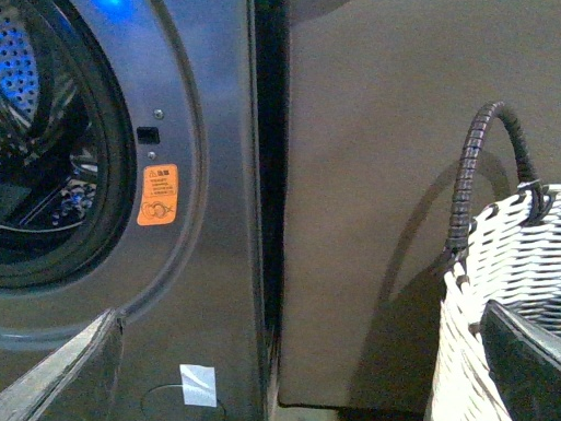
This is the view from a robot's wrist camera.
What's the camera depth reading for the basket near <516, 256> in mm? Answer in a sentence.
The estimated depth of the basket near <516, 256> from the camera is 384 mm.

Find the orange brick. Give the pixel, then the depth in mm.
I can't answer that: there isn't an orange brick in the photo.

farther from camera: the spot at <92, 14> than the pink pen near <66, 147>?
I can't spot any pink pen.

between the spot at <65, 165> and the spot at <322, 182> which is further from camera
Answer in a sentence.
Looking at the spot at <65, 165> and the spot at <322, 182>, the one further back is the spot at <65, 165>.

